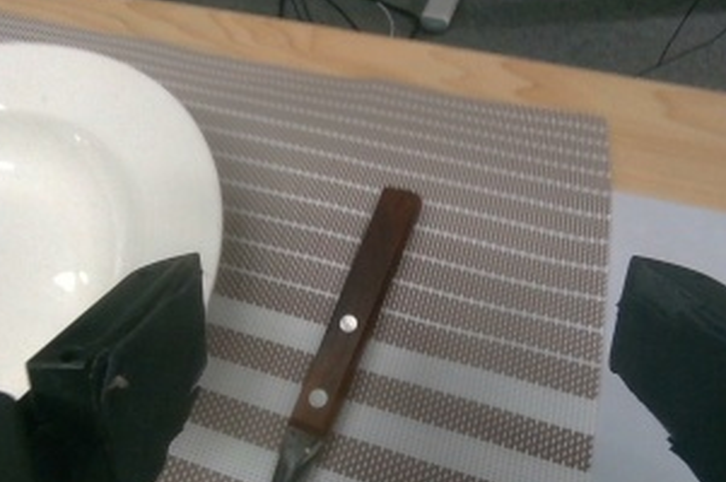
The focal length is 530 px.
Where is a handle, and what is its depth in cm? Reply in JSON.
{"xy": [387, 234], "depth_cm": 19.6}
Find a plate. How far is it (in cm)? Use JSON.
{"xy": [32, 179], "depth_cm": 21.0}
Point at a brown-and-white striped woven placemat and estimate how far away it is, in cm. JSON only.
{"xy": [454, 466], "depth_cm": 16.0}
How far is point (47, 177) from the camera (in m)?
0.208
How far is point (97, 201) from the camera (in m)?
0.198
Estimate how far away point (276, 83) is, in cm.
27.4
